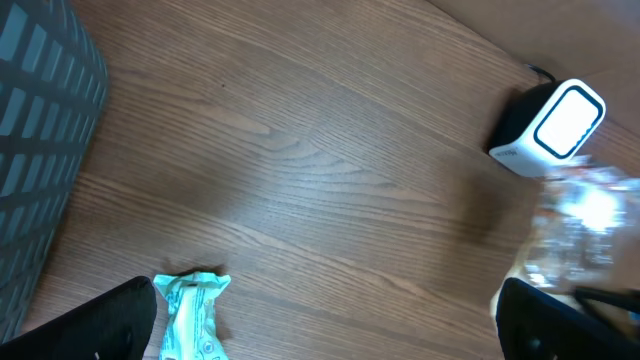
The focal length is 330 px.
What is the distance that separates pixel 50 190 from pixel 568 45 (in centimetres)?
61.7

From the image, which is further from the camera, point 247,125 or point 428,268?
point 428,268

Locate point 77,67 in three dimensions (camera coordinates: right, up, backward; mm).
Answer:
(-190, 88, -249)

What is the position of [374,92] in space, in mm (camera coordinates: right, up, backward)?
(70, 119, -436)

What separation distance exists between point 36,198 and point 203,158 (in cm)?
15.5

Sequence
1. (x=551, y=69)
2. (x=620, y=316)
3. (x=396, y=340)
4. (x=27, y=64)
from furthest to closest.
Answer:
(x=551, y=69) > (x=396, y=340) > (x=620, y=316) > (x=27, y=64)

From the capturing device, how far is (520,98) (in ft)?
1.592

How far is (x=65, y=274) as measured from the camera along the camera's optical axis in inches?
13.38

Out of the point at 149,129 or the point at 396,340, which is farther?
the point at 396,340

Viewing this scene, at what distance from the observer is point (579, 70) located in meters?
0.468

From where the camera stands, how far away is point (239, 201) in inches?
15.34

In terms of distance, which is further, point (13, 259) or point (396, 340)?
point (396, 340)

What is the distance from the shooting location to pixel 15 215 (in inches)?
9.09

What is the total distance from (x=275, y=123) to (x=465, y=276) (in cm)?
36.2

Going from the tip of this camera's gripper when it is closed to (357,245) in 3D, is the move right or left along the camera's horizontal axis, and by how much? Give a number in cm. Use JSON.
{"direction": "right", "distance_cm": 4.8}

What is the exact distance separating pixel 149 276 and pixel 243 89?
240 millimetres

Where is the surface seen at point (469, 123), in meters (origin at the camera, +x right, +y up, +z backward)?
(0.220, 0.086, -0.483)

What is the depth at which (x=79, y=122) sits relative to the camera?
0.951 ft

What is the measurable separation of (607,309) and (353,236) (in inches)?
10.77

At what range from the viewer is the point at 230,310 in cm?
39.2

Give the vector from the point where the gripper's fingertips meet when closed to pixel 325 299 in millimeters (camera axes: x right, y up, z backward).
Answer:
(5, -122, -332)

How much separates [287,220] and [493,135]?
13.42 inches

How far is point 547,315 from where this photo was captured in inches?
2.83

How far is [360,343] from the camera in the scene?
0.445m

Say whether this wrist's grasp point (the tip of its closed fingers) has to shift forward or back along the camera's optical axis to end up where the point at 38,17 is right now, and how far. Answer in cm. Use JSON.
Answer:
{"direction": "forward", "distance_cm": 9.0}

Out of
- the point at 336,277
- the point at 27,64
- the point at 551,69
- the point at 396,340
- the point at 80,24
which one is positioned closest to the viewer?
the point at 27,64

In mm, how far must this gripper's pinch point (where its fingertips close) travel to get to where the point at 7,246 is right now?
269
